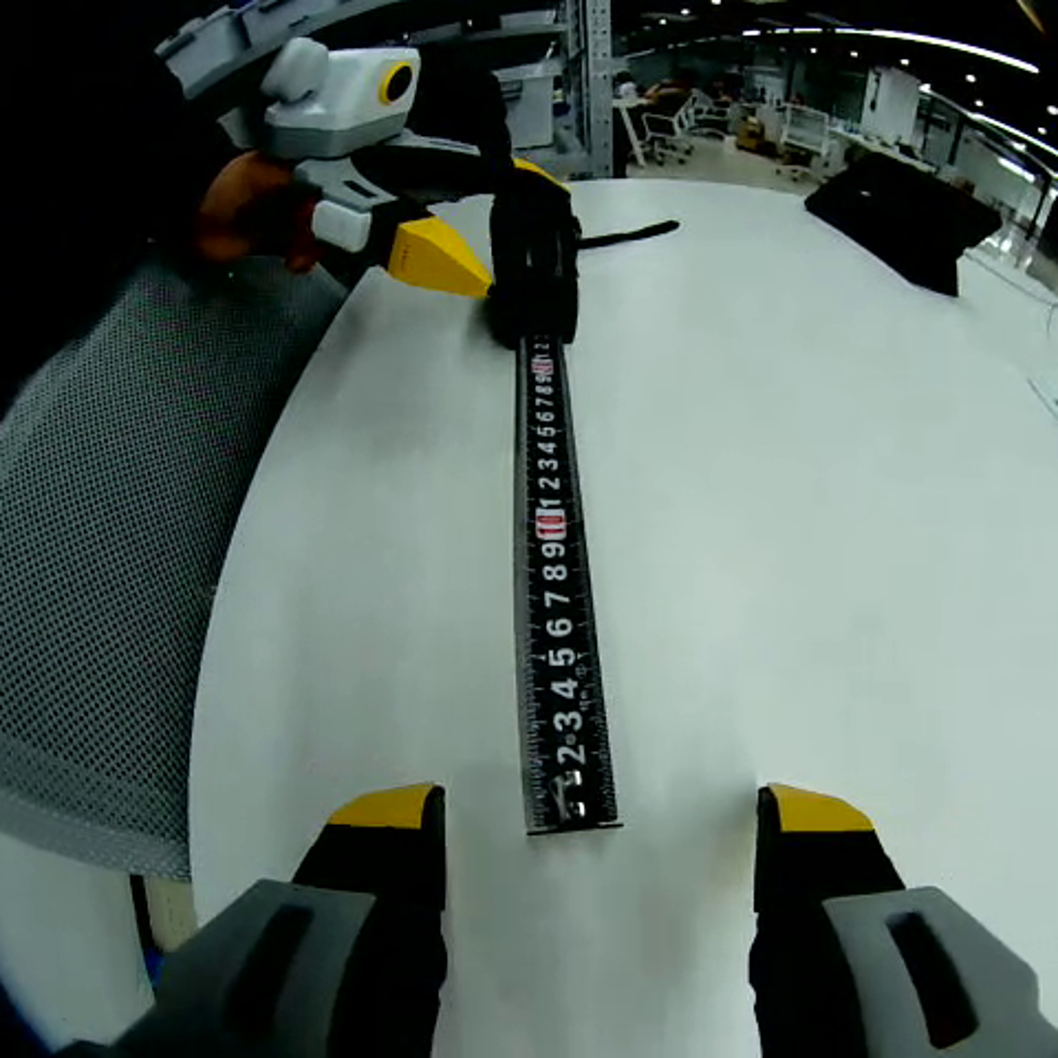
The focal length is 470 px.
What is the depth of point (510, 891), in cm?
11.5
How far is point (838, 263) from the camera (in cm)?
32.1
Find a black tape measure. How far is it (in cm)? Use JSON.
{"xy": [569, 792], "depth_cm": 11.8}
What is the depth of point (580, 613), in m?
0.150
